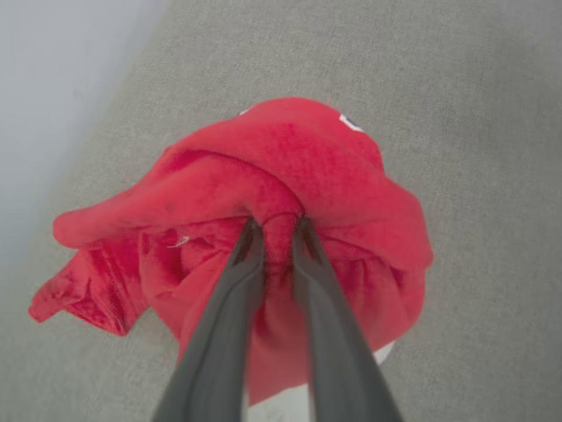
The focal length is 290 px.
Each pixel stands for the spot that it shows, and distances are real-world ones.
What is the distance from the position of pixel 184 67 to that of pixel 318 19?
150 mm

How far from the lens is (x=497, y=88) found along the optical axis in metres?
0.247

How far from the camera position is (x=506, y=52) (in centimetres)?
25.8

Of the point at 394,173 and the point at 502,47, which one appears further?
the point at 502,47

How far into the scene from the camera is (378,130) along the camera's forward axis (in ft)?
0.795

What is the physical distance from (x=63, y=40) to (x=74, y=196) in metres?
0.270

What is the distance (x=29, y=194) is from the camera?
0.416 metres

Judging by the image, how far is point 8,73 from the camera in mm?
342

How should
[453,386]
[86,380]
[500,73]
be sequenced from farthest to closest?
[500,73]
[86,380]
[453,386]

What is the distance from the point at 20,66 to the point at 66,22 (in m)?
0.091

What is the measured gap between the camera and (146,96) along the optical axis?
0.299 metres

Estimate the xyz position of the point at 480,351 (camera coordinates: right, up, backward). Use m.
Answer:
(0.139, -0.098, -0.194)

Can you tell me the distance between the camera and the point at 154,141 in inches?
10.82

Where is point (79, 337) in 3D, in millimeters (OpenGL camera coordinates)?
(-162, -102, -232)

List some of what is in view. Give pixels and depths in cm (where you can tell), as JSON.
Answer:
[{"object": "shirt", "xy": [326, 170]}, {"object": "grey cushion", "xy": [501, 116], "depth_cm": 23.9}]

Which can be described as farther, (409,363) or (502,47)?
(502,47)

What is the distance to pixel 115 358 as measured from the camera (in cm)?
22.1

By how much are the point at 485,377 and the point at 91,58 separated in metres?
0.611
